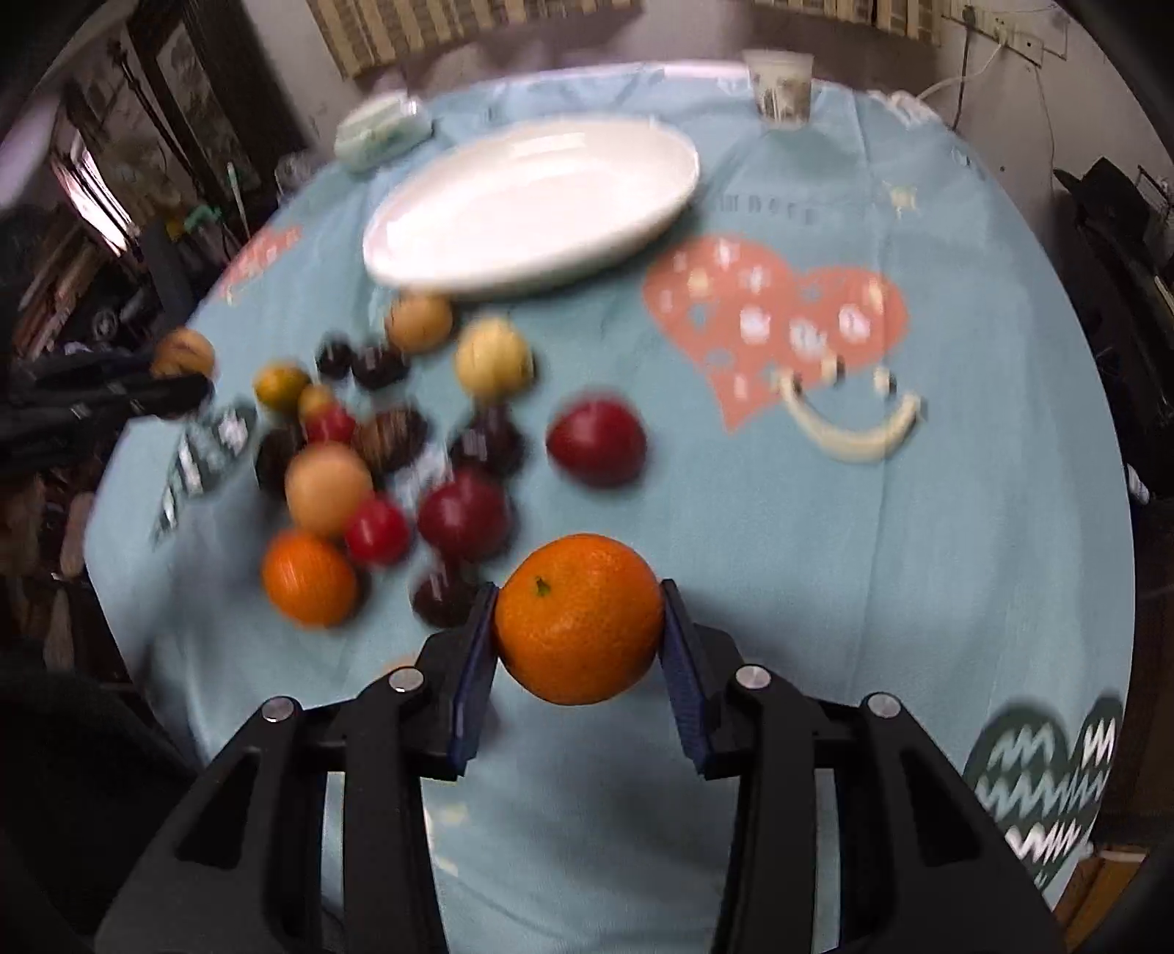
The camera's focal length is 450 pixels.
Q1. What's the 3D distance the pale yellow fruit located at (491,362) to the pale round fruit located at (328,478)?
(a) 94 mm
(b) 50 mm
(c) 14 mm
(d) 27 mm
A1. a

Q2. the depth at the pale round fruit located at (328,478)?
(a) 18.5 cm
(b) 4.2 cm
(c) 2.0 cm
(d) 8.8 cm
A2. a

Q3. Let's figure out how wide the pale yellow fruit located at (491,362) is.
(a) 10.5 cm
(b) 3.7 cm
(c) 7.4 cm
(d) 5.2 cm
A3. b

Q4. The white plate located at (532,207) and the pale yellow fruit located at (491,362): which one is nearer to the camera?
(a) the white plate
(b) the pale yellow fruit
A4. b

